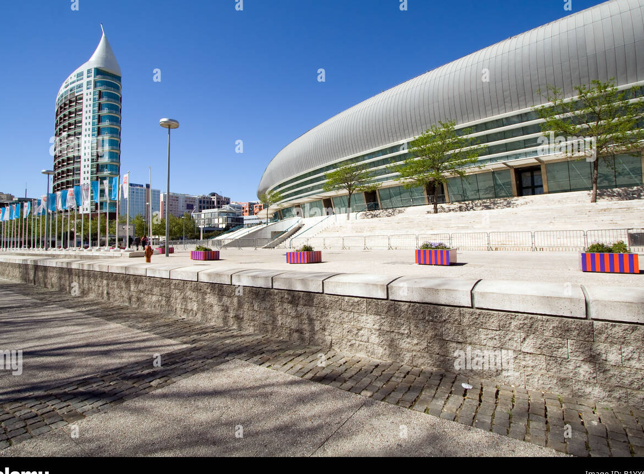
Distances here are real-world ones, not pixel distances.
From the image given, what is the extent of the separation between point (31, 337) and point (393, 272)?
7940 mm

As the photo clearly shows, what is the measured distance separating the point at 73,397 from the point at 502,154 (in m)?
50.3

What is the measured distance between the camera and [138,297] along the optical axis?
27.6 ft

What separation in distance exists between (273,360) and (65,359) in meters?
3.06

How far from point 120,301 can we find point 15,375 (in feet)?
17.0

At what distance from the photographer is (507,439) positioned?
101 inches

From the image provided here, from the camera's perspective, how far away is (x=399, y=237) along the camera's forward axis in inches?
1105

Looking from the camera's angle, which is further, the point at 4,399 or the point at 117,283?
the point at 117,283

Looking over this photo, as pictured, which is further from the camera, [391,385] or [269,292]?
[269,292]

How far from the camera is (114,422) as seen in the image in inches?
116

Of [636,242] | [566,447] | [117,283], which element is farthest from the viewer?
[636,242]

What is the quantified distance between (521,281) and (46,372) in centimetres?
608

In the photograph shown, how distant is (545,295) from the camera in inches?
127

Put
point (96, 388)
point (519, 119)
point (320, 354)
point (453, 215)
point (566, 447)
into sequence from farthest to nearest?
1. point (519, 119)
2. point (453, 215)
3. point (320, 354)
4. point (96, 388)
5. point (566, 447)

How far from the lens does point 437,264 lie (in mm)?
11227

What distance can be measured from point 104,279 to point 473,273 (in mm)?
10379

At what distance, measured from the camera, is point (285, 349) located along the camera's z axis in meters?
4.96

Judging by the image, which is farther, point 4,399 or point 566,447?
point 4,399

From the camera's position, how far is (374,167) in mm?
60669

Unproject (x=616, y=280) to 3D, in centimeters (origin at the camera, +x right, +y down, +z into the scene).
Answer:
(586, 87, 634)

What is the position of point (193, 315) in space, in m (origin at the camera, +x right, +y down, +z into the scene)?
(-2.80, 1.72, 6.97)

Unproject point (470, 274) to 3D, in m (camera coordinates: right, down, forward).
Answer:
(3.61, 0.91, 7.76)

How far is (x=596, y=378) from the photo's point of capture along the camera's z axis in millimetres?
3062
